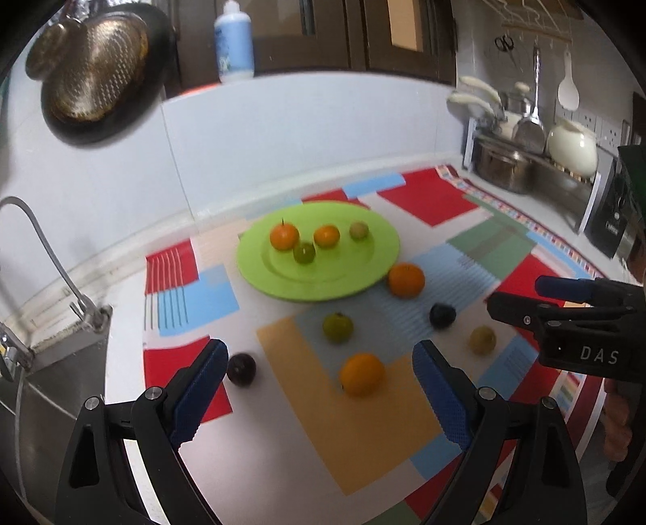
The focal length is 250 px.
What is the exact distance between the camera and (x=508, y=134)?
16.42 inches

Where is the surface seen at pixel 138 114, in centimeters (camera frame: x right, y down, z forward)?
(-25.3, -22.2, 22.0)

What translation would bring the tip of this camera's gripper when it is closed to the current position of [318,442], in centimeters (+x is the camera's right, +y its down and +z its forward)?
(-0.1, 9.6, 3.0)

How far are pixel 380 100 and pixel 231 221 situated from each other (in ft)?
1.215

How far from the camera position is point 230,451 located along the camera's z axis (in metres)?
0.153

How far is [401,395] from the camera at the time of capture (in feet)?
0.604

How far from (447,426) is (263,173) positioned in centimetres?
41.6

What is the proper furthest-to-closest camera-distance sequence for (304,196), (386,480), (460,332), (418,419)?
(304,196) → (460,332) → (418,419) → (386,480)

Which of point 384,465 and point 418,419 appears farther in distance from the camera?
point 418,419

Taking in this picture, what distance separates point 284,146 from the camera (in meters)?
0.375

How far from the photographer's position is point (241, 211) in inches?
15.46

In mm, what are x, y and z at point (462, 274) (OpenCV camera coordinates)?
(185, 0, 284)

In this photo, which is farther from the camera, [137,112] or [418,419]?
[137,112]

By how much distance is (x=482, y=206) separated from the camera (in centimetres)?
42.2

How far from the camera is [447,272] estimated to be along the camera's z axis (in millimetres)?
289

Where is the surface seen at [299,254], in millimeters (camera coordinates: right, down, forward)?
(-26, -24, 303)

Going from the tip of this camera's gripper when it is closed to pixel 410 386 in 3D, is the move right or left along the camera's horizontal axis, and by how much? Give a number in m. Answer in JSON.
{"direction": "right", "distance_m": 0.078}

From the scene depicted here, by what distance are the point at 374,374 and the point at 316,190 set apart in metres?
0.350

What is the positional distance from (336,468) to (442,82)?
839 mm

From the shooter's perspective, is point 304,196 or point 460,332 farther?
point 304,196

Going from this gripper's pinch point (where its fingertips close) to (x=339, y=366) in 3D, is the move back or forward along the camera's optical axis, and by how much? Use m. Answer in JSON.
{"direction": "forward", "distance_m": 0.081}

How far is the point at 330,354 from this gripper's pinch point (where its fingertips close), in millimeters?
99

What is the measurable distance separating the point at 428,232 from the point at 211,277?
328 mm

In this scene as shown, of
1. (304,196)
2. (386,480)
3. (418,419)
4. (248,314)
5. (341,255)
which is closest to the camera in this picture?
(386,480)

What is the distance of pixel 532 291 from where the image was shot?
0.812ft

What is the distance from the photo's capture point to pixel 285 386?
20.0cm

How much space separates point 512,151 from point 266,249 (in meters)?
0.626
